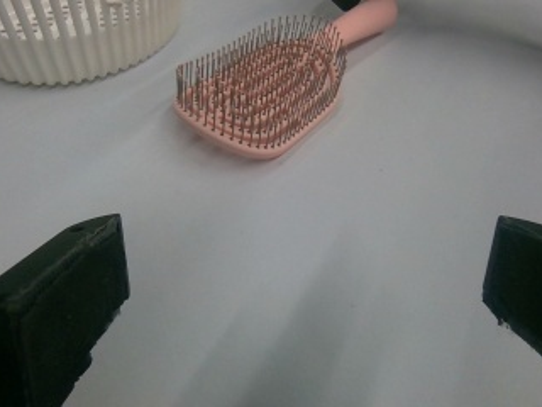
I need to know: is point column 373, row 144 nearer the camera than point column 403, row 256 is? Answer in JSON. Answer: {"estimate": false}
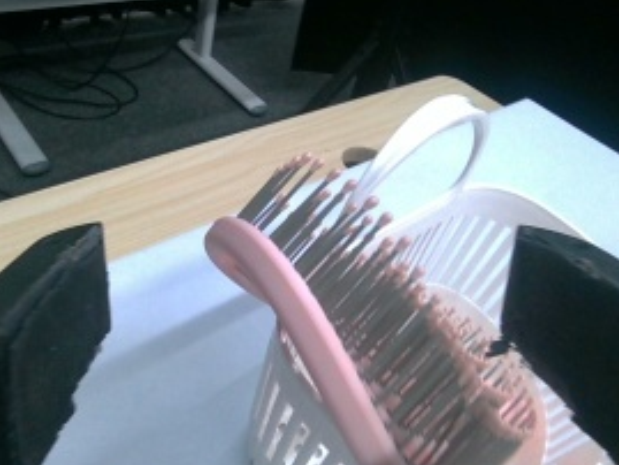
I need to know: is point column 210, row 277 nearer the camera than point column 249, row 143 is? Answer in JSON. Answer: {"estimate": true}
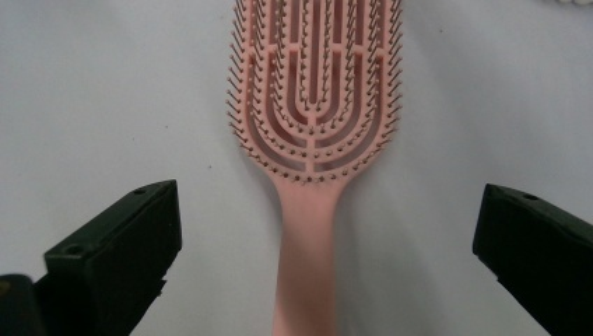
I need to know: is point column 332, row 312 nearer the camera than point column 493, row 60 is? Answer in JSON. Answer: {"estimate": true}
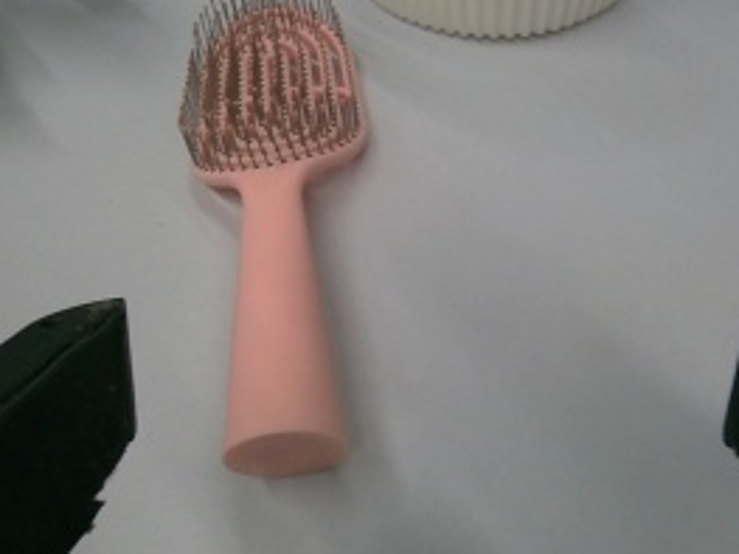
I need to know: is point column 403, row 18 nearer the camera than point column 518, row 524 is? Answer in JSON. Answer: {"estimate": false}
